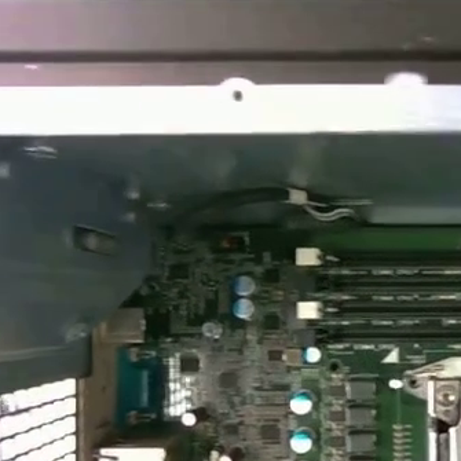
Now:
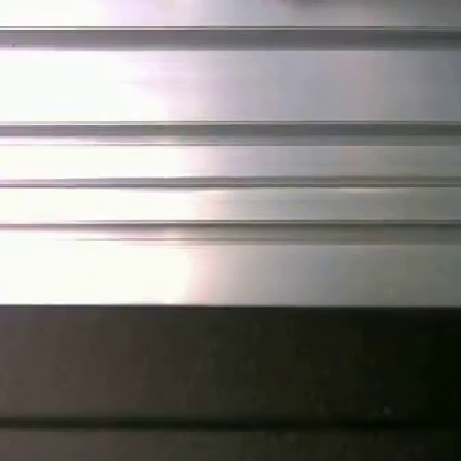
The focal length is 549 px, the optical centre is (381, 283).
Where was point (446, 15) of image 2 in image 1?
out of view
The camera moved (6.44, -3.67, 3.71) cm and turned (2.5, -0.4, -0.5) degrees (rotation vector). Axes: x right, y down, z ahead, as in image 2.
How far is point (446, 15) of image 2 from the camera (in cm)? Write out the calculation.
Match in image 1: out of view, so can't triangulate
Depth by eye ≈ 22.2 cm
